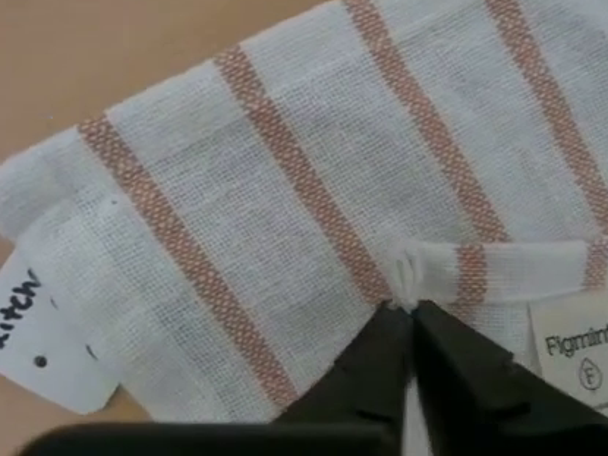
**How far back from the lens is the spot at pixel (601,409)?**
114 mm.

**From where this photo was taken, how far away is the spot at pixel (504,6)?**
115 mm.

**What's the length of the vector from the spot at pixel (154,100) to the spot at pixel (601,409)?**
135 mm.

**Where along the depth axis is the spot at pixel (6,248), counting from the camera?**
116 mm.

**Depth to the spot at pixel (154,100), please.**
114 mm.

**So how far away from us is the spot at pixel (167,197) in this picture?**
114 mm.

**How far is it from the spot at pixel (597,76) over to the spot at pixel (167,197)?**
111 mm.

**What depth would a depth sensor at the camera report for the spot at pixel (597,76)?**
115 mm.

